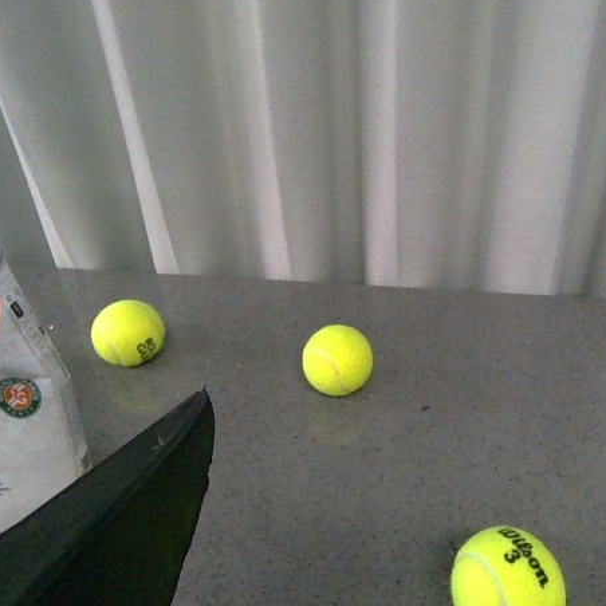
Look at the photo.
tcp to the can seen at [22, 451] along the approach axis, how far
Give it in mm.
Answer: 161 mm forward.
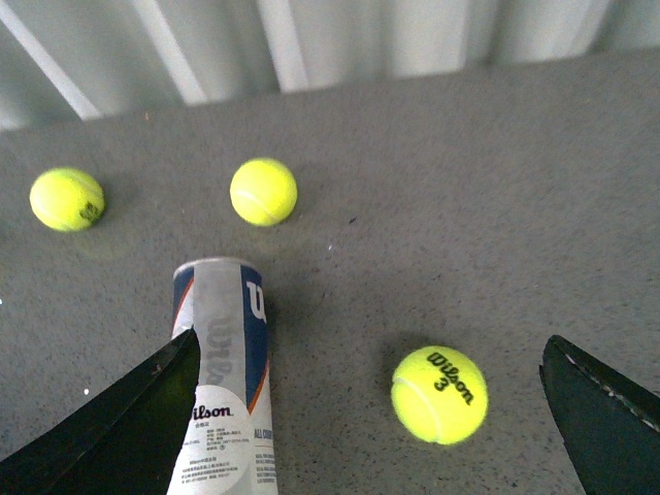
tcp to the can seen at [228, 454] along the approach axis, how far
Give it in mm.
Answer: 88 mm forward.
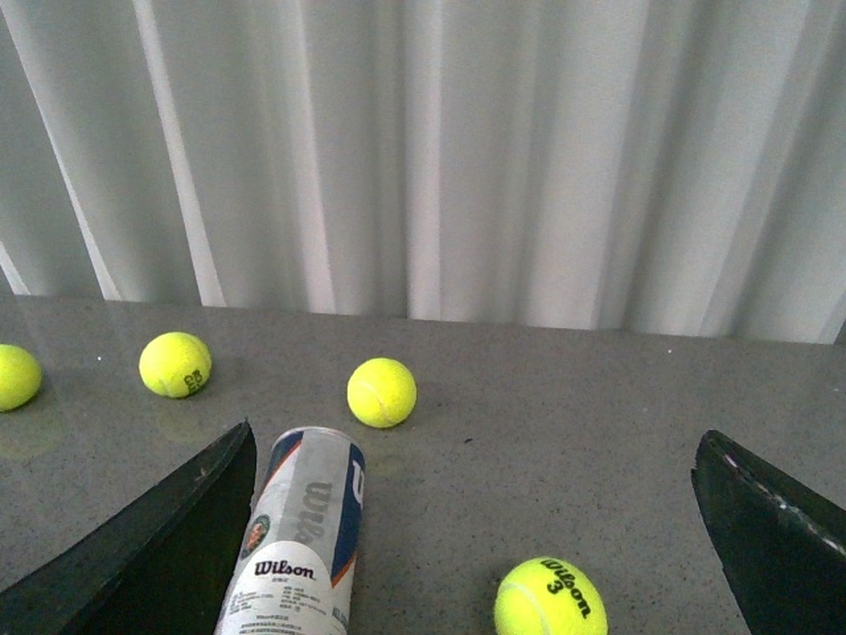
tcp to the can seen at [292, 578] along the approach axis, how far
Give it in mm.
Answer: 114 mm forward.
